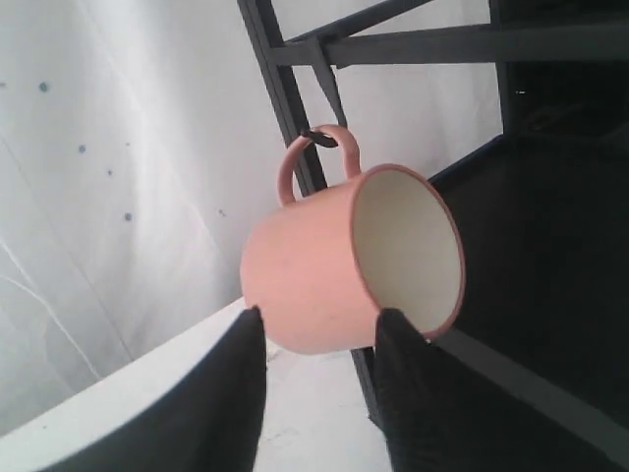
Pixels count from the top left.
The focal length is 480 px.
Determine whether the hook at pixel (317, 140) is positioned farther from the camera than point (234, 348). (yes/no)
Yes
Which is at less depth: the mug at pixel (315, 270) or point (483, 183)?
The mug at pixel (315, 270)
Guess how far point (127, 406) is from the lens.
7.6 cm
